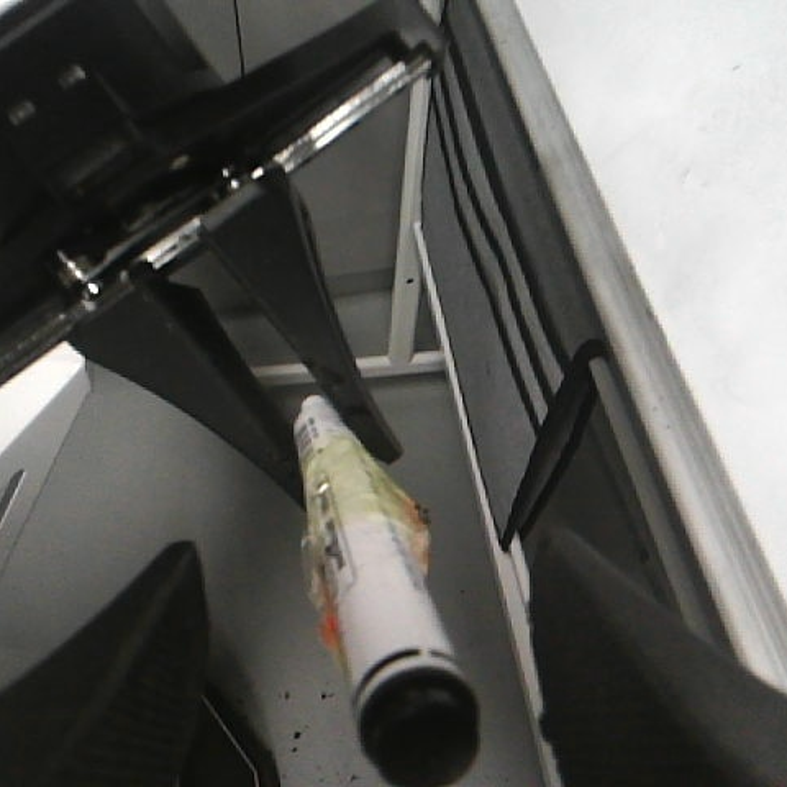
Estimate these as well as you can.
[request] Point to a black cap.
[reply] 415,722
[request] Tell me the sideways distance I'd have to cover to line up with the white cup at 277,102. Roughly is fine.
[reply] The camera can't see the white cup from here.
